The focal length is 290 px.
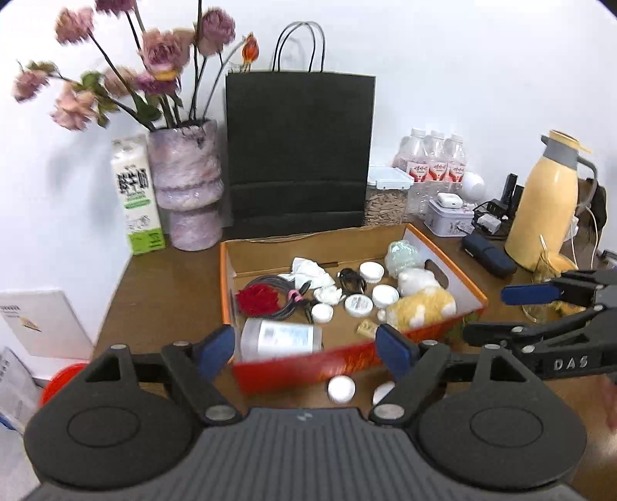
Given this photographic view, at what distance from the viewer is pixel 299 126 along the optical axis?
1.478 feet

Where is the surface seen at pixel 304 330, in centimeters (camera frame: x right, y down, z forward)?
(-0.2, 7.6, 29.6)

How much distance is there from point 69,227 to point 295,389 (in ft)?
2.204

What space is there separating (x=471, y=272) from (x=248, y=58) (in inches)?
20.78

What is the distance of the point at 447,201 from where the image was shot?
589 millimetres

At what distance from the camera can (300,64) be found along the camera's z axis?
0.474m

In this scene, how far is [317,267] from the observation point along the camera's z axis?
1.531 ft

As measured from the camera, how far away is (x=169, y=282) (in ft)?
1.485

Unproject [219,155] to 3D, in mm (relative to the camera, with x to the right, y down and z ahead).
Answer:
(-161, -190, 495)

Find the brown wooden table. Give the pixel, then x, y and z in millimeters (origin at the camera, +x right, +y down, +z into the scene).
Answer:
[162, 285], at (-244, 48, 445)

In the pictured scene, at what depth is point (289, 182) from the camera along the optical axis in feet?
1.643

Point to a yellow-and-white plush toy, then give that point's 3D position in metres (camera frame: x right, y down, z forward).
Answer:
(422,308), at (0.148, 0.065, 0.342)

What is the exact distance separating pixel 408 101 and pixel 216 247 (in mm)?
524

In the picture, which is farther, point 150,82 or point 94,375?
point 150,82

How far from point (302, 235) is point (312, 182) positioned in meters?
0.114

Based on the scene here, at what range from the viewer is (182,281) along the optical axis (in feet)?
1.505

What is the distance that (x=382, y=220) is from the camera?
59.2 cm

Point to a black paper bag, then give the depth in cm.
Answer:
(299, 154), 47.7 cm

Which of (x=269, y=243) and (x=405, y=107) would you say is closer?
(x=269, y=243)

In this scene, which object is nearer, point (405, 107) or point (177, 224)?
point (177, 224)
